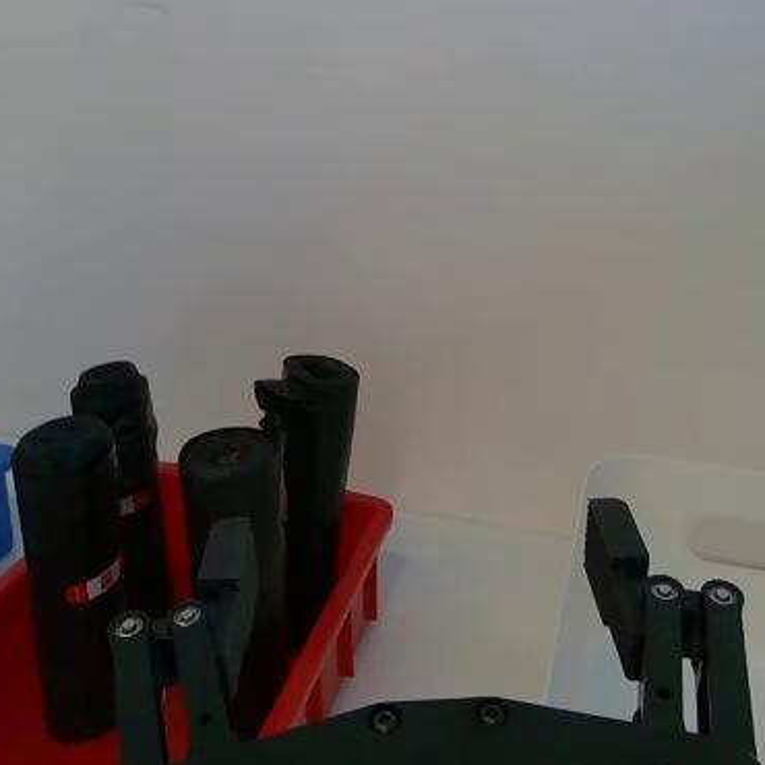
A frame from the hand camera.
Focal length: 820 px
Tell me if the black roll at (x=63, y=464) is wider than 20 mm. Answer yes or no.
Answer:
Yes
the depth at the black roll at (x=63, y=464)? Answer in mm.
Answer:
354
